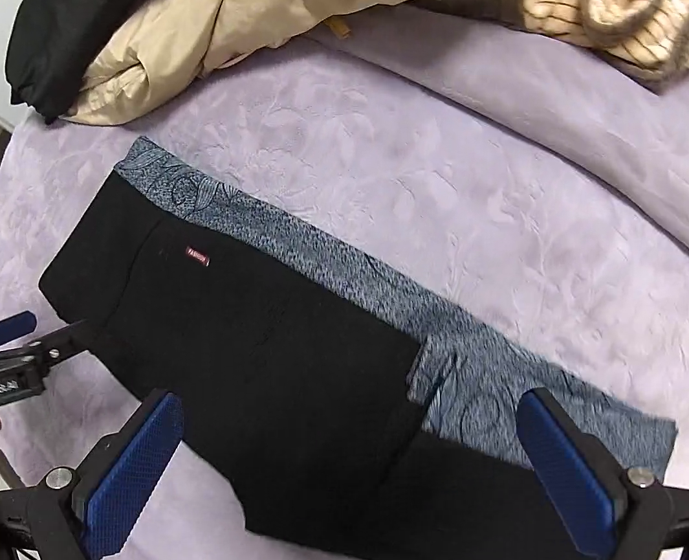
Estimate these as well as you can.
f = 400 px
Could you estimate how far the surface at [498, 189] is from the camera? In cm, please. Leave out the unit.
29.2
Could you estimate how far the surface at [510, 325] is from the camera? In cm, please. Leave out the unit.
27.3
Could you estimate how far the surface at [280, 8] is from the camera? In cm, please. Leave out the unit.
26.6
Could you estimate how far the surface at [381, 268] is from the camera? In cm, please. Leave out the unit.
27.2
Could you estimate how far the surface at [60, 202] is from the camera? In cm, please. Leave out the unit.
33.1
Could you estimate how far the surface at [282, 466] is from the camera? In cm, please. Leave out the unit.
25.1
